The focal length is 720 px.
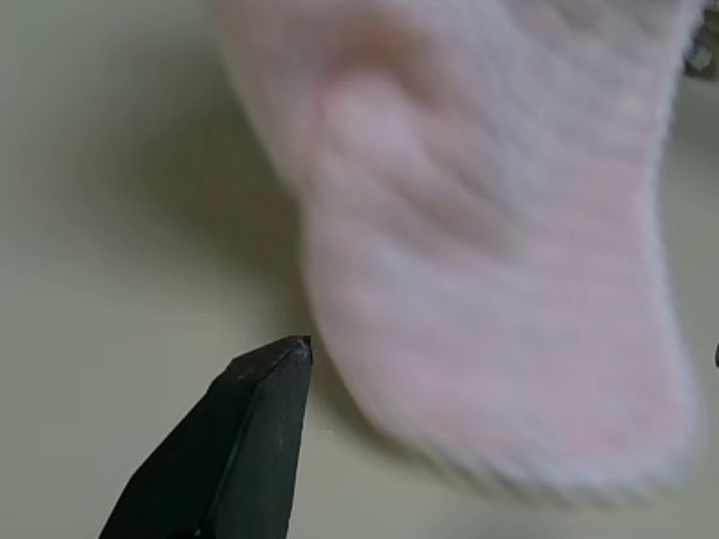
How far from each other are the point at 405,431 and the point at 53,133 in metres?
0.198

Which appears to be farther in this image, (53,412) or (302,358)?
(53,412)

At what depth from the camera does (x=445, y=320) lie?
0.771 ft

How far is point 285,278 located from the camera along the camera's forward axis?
0.839 ft

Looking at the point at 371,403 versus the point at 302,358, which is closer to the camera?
the point at 302,358

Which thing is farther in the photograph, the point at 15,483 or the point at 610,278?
the point at 610,278

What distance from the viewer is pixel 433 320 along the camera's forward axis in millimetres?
234

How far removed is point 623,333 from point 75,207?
7.95 inches

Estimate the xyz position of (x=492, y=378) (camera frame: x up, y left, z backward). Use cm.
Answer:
(-3.4, -4.2, -21.9)

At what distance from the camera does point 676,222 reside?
12.43 inches

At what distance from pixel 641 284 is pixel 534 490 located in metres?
0.114

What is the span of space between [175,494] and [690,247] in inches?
10.96

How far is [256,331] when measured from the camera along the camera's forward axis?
0.767ft

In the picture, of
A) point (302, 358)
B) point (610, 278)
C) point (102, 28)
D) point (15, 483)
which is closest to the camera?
point (302, 358)

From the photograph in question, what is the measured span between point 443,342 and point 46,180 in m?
0.161

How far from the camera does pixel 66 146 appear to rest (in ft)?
0.981

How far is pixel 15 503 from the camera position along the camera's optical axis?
0.182m

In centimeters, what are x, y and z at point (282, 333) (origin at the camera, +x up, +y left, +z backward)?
(-2.1, 2.4, -23.4)

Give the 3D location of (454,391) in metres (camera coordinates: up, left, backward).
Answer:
(-0.037, -0.029, -0.212)

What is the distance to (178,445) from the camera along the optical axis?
0.089m

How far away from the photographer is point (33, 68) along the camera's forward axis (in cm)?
34.0

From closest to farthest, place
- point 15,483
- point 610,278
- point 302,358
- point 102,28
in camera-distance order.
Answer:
1. point 302,358
2. point 15,483
3. point 610,278
4. point 102,28
